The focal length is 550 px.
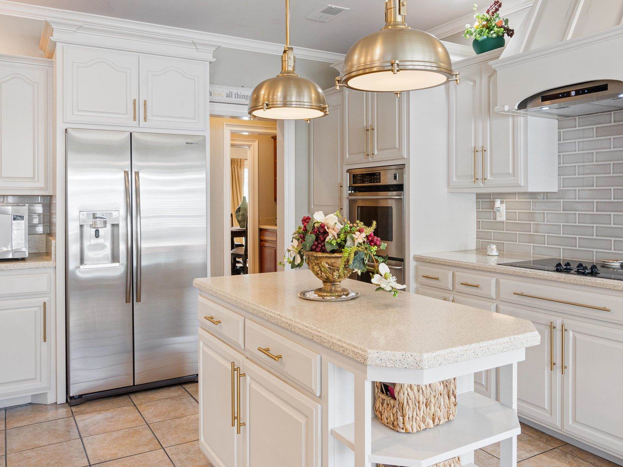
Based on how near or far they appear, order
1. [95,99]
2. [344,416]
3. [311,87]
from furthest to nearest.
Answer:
1. [95,99]
2. [311,87]
3. [344,416]

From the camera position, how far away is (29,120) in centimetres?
377

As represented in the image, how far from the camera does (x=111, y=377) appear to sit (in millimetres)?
3881

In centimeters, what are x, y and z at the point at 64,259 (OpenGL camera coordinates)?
(-161, -16, -369)

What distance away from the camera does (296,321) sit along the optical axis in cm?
186

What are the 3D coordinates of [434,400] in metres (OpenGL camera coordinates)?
(0.38, -0.51, -1.75)

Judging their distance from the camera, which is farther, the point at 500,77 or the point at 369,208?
the point at 369,208

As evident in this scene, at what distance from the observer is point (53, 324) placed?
3728mm

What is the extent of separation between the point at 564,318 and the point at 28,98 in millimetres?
3625

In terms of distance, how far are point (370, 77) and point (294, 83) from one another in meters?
0.53

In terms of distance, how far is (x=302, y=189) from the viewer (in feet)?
16.6

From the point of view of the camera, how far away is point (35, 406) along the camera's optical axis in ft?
12.4

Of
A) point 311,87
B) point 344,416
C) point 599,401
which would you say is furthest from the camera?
point 599,401

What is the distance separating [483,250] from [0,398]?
340 centimetres

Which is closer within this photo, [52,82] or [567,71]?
[567,71]

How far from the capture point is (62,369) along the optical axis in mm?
3773

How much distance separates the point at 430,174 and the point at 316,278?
1573 mm

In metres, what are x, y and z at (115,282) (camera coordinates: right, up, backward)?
(-1.32, -0.32, -3.83)

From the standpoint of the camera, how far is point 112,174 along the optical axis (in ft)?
12.4

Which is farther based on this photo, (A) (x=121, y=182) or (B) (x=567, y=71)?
(A) (x=121, y=182)

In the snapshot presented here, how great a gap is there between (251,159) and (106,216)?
3.84m

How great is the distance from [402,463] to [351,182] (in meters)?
3.10

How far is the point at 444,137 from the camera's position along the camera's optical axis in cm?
398
